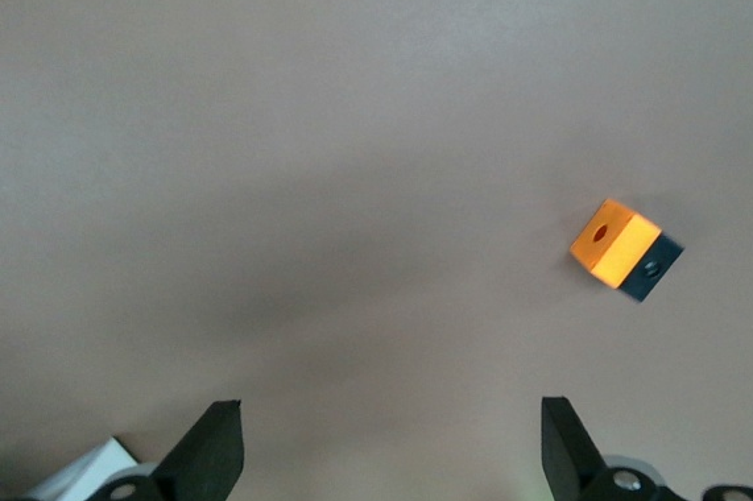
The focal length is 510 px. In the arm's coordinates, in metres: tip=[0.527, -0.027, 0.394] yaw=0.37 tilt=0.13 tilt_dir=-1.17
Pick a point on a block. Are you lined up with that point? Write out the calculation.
Block: at (624, 247)
Where the gripper would land: (409, 188)
Offset right in the picture ≈ 0.211 m
Offset up in the picture ≈ -0.048 m
Picture right, in the arm's axes = (cos(yaw), sin(yaw)) = (cos(0.37), sin(0.37)) = (0.932, 0.362)
Picture up, in the arm's axes = (-sin(yaw), cos(yaw)) = (-0.362, 0.932)
Move = offset right * picture right + offset up * picture up = 0.211 * (0.932, 0.362) + (-0.048) * (-0.362, 0.932) = (0.214, 0.032) m
Target = tip + move = (0.527, -0.027) + (0.214, 0.032) = (0.741, 0.005) m
Length of the move = sqrt(0.214^2 + 0.032^2) = 0.216 m
Lined up (within 0.02 m)? 0.216 >= 0.02, so no
